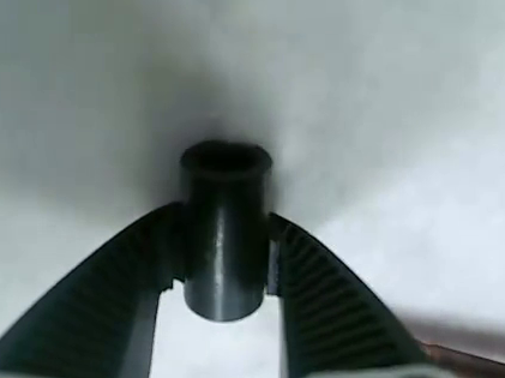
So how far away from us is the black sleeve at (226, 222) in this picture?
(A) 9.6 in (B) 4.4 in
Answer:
B
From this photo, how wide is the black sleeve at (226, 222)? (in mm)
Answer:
17 mm
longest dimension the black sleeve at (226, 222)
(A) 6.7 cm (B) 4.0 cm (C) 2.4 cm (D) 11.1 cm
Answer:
B
